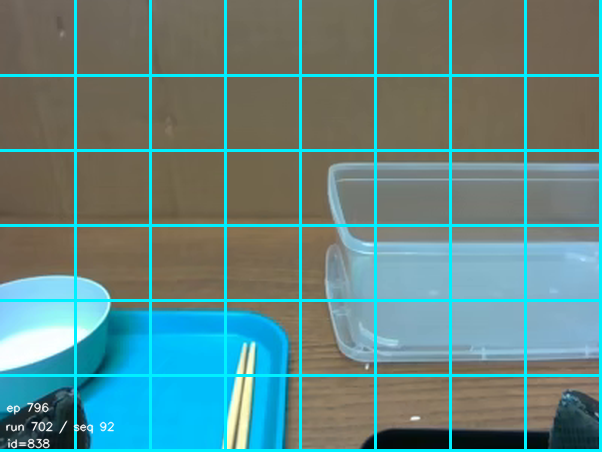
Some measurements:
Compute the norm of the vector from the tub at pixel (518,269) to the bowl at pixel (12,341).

15.7 inches

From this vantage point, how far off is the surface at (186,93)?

22.7 inches

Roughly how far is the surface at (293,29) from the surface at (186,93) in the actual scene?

5.7 inches

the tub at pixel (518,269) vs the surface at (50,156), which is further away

the surface at (50,156)

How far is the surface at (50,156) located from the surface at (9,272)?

6.5 inches

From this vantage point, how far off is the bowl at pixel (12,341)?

15.5 inches

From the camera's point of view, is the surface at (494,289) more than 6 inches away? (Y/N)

Y

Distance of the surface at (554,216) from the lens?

20.4 inches

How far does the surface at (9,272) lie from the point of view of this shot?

20.2 inches

